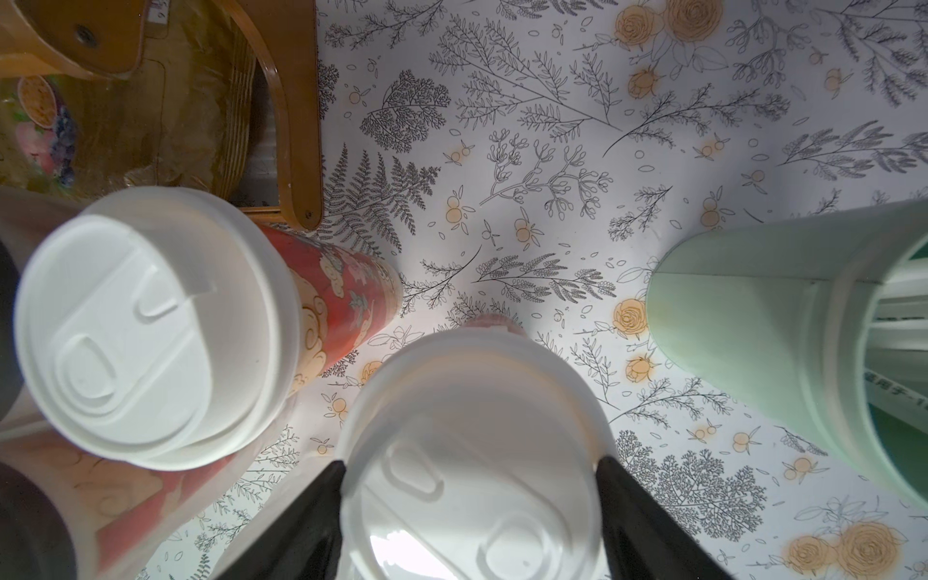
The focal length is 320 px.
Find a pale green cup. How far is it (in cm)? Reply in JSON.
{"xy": [761, 298], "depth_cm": 14.1}
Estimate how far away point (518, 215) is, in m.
0.259
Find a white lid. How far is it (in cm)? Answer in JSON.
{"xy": [159, 303], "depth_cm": 9.5}
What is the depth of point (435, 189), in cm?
26.5
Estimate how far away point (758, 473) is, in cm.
25.3
